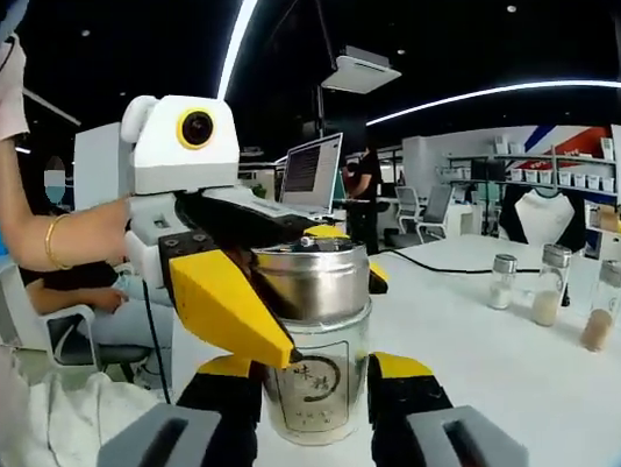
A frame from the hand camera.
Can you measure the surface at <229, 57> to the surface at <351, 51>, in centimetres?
138.6 cm
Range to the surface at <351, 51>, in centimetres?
226.6 cm
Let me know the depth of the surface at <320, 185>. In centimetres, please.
71.7 cm
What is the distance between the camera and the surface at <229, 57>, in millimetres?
2077 mm
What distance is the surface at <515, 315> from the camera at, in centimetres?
27.9 cm
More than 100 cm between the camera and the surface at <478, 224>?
yes
